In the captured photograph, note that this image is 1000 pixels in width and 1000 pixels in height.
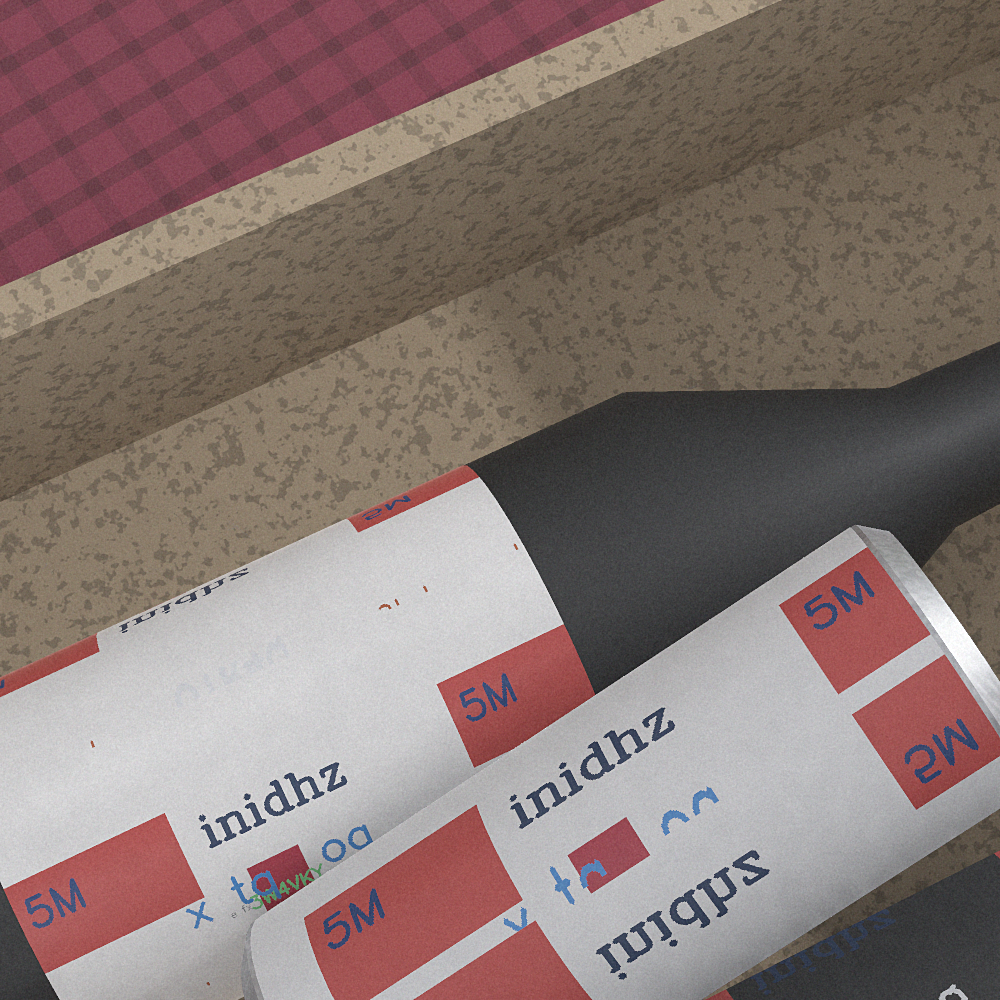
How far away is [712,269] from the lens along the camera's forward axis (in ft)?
1.587

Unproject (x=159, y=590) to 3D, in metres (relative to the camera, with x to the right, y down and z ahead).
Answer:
(-0.076, 0.020, 0.460)

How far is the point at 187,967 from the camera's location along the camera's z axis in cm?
37.5

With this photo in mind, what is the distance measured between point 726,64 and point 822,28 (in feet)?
0.078

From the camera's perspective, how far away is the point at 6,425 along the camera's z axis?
43.5cm

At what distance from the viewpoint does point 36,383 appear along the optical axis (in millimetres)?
424

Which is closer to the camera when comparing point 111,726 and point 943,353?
point 111,726

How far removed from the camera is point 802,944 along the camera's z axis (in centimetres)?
43.2

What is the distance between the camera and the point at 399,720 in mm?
373

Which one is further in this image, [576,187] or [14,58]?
[14,58]

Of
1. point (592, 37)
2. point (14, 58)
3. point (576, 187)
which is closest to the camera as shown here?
point (592, 37)

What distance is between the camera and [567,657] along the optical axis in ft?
1.239

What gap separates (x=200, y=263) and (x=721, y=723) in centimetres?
14.9

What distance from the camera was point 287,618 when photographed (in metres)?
0.381

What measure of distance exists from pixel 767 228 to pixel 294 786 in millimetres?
192

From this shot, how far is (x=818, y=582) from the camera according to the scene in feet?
1.114

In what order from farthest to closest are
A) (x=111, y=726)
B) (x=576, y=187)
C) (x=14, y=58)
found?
(x=14, y=58) → (x=576, y=187) → (x=111, y=726)

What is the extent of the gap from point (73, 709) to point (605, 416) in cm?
11.6

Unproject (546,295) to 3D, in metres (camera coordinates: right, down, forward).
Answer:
(0.011, -0.048, 0.482)

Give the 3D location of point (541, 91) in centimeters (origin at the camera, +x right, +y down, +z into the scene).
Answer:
(0.8, -8.3, 41.8)

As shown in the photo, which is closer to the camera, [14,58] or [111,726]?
[111,726]

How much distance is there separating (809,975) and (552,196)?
180 millimetres

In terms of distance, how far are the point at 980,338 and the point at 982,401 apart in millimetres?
67
